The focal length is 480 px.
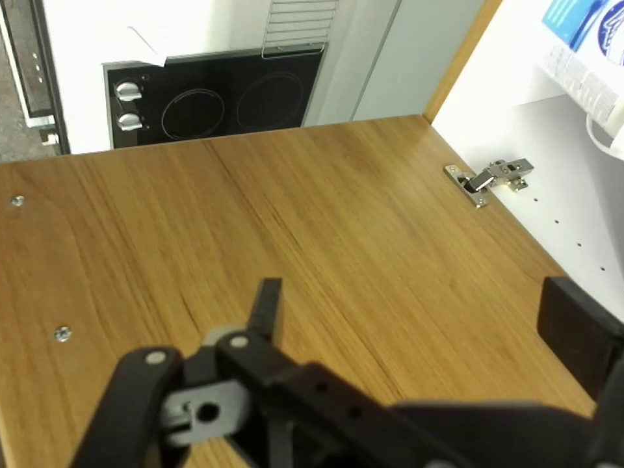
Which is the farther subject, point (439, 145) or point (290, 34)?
point (290, 34)

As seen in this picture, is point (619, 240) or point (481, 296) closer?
point (481, 296)

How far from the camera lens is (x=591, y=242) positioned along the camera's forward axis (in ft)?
1.69

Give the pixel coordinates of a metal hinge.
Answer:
(473, 182)

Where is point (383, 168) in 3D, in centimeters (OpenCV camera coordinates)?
(7.2, -6.7, 48.0)

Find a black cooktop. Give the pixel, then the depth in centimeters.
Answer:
(210, 97), 111.3 centimeters

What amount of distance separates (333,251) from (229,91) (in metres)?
0.85

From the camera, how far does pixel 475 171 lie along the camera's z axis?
1.748 ft

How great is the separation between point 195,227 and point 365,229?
0.478ft

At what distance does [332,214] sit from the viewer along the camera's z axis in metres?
0.41

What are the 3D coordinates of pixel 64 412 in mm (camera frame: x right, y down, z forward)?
(-126, 91, 244)

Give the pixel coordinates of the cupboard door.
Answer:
[288,221]

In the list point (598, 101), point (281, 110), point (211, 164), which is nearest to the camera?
point (211, 164)

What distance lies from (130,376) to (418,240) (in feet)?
1.16

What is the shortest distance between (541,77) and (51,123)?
1.25 meters

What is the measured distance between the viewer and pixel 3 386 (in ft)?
0.80

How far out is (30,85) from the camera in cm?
122.9

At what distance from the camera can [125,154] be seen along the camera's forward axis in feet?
1.22

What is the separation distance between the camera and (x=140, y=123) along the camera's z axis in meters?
1.06

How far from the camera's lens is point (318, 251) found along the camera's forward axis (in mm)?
376
